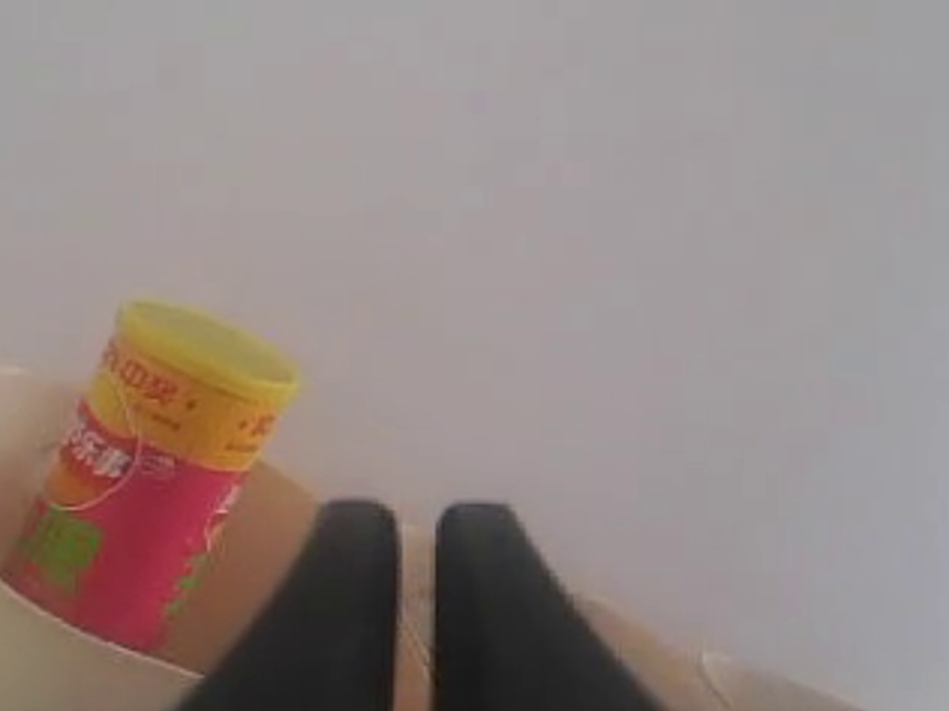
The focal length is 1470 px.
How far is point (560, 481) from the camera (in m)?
0.726
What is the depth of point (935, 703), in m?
0.808
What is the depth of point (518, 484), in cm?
72.3
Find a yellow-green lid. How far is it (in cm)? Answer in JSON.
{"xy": [193, 343], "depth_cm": 48.4}
